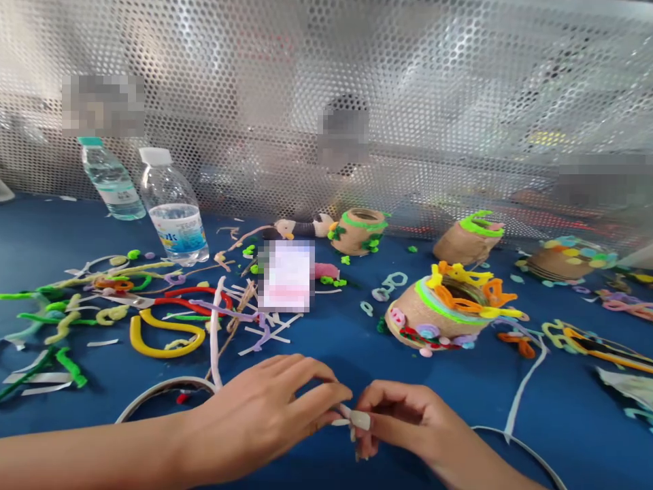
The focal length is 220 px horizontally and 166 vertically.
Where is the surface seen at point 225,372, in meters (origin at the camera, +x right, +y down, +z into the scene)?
(-0.112, 0.185, 0.221)

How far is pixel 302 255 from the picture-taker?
38.6 centimetres

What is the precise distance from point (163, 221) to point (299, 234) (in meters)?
0.28

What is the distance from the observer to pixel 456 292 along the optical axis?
1.009 ft

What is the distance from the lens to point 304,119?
735.9 cm

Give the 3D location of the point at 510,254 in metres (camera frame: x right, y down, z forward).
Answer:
(0.492, 0.036, 0.640)

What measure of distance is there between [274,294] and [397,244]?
1.202 ft

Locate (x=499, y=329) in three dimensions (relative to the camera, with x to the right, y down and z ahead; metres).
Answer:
(0.272, 0.178, 0.371)

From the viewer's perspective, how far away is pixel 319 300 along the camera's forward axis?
35.8 centimetres

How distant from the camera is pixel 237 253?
1.375 ft

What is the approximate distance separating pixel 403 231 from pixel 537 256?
0.957 feet

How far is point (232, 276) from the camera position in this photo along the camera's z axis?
1.192 ft

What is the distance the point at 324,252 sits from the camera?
482 mm

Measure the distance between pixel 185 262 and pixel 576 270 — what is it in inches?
31.49

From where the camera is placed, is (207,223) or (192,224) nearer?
(192,224)

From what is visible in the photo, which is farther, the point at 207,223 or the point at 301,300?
the point at 207,223

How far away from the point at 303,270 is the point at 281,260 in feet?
0.16

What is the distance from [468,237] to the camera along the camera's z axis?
0.48 meters

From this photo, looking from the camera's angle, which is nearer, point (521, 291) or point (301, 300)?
point (301, 300)

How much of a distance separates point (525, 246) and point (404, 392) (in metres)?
0.74

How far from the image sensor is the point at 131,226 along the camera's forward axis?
1.470ft
